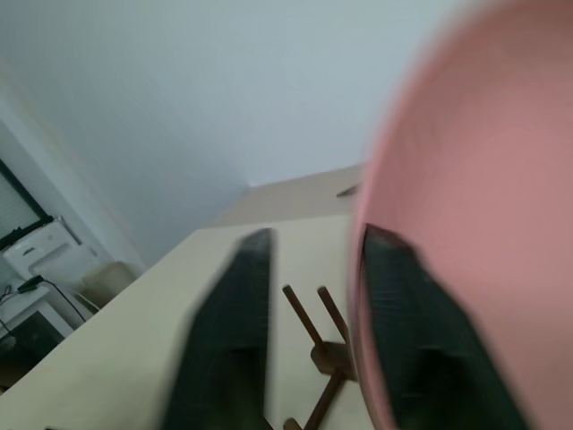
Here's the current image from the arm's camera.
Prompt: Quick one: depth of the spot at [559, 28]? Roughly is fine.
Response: Approximately 126 mm

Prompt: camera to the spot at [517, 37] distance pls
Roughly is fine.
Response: Approximately 125 mm

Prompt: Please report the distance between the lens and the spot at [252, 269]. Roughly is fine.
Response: Approximately 79 mm

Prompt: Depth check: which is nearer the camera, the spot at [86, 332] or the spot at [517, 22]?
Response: The spot at [517, 22]

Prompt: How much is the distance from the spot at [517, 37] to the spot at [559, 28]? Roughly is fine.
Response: Approximately 16 mm

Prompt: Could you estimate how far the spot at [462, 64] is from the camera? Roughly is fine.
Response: Approximately 115 mm

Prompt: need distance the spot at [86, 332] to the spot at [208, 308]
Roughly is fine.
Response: Approximately 774 mm

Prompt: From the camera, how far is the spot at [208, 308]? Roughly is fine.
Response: Approximately 71 mm

